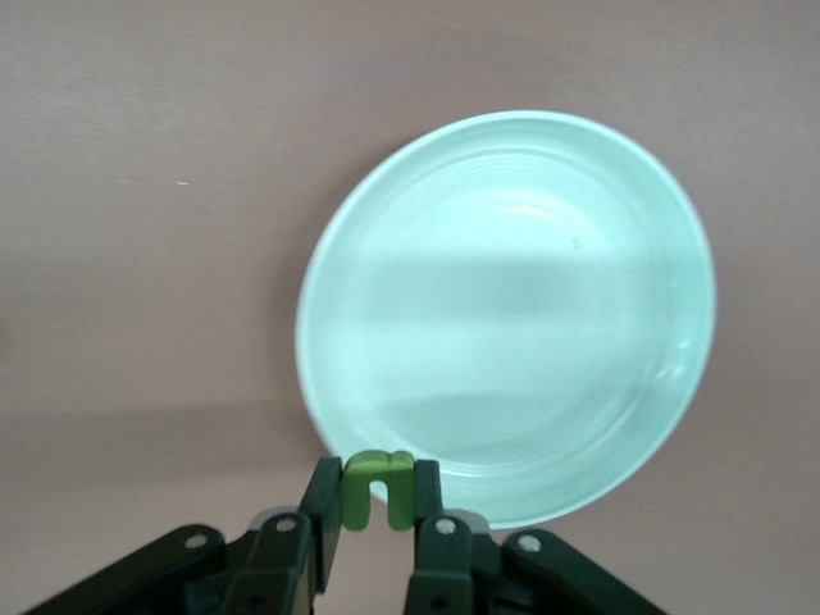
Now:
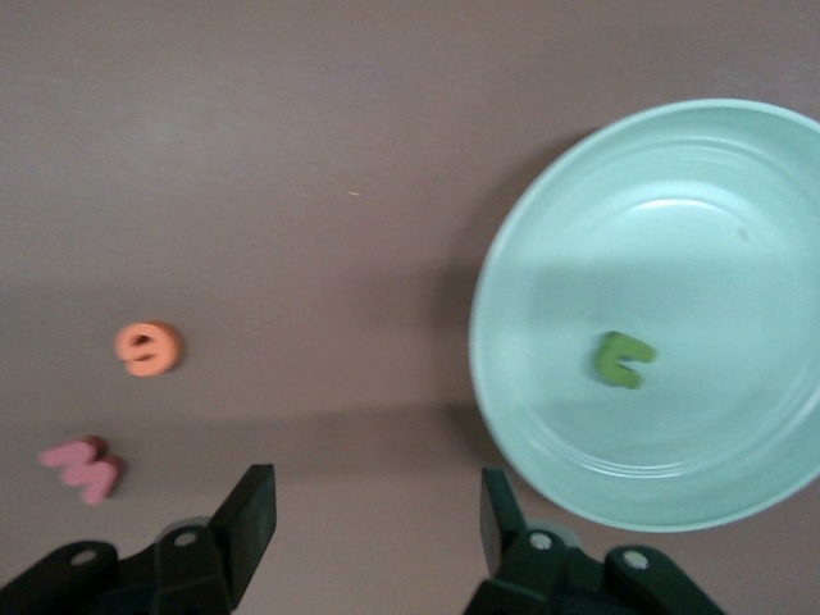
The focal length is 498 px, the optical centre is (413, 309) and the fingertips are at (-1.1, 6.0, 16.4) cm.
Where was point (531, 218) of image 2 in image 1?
[361, 215]
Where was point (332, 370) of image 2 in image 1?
[161, 366]
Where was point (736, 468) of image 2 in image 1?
[569, 464]
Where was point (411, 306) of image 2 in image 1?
[246, 301]
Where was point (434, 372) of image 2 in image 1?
[272, 369]
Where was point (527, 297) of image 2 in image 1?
[363, 295]
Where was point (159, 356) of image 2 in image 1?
out of view
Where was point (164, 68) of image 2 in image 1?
out of view
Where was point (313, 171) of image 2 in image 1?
[136, 156]
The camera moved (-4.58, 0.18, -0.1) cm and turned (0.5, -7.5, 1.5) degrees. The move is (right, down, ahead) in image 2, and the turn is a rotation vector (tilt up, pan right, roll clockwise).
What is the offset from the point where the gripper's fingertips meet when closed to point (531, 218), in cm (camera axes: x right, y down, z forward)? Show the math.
Same point in image 1: (361, 215)
Lens distortion: small
With the camera's turn undone = (361, 215) rotated by (-0.5, 7.5, -1.5) degrees = (424, 221)
Parallax in x = 424 - 531 = -107 px
Pixels from centre = 424 - 413 = 11 px
Depth = (focal length * move right - pixels from centre * move ahead) / parallax = (498 * (-4.58) - 11 * (-0.1)) / (-107) = (-2280.84 - (-1.1)) / (-107) = -2279.74 / (-107) = 21.3 cm
Right of the camera = (x - centre x) * depth / focal length = (531 - 413) * 21.3 / 498 = 5.0 cm
Down from the camera = (y - centre y) * depth / focal length = (218 - 309) * 21.3 / 498 = -3.9 cm
From the fingertips = (right, down, depth) - fingertips = (5.0, -3.9, 21.3) - (-1.1, 6.0, 16.4) = (6.1, -9.9, 4.9) cm
If I closed now, would that point be between the fingertips? no
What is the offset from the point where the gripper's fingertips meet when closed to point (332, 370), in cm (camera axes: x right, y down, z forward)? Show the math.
Same point in image 1: (161, 366)
Lens distortion: small
With the camera's turn undone = (161, 366) rotated by (-0.5, 7.5, -1.5) degrees = (239, 373)
Parallax in x = 239 - 332 = -93 px
Pixels from centre = 239 - 413 = -174 px
Depth = (focal length * move right - pixels from centre * move ahead) / parallax = (498 * (-4.58) - (-174) * (-0.1)) / (-93) = (-2280.84 - 17.4) / (-93) = -2298.24 / (-93) = 24.7 cm
Right of the camera = (x - centre x) * depth / focal length = (332 - 413) * 24.7 / 498 = -4.0 cm
Down from the camera = (y - centre y) * depth / focal length = (370 - 309) * 24.7 / 498 = 3.0 cm
From the fingertips = (right, down, depth) - fingertips = (-4.0, 3.0, 24.7) - (-1.1, 6.0, 16.4) = (-2.9, -3.0, 8.3) cm
If I closed now, would that point be between the fingertips? no
